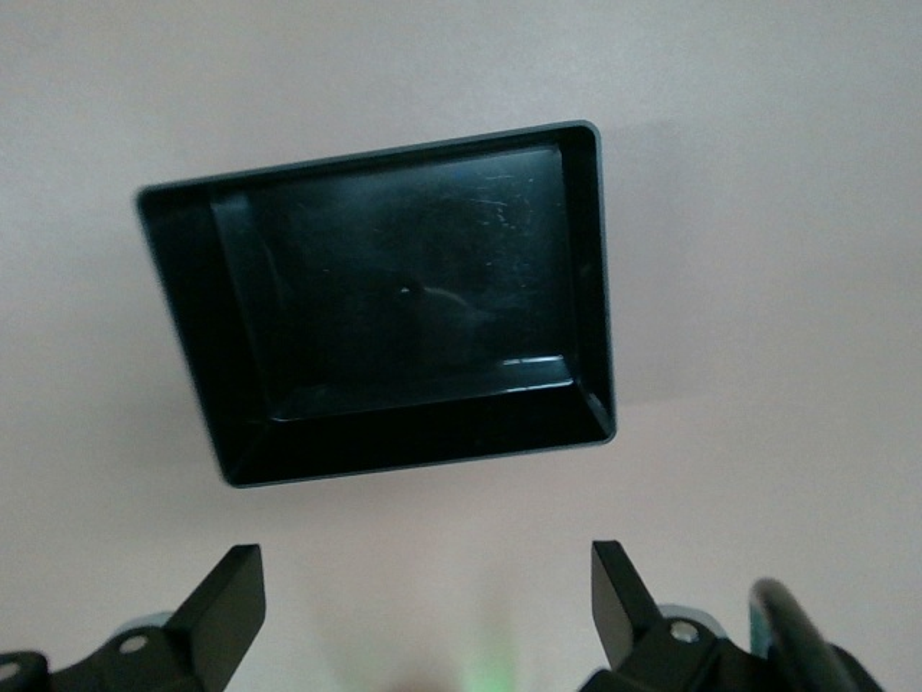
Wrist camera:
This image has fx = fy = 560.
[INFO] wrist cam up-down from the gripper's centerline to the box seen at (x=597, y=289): Up: 0.074 m
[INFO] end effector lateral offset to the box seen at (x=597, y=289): Right: 0.114 m
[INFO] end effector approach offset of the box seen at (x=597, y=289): 0.271 m
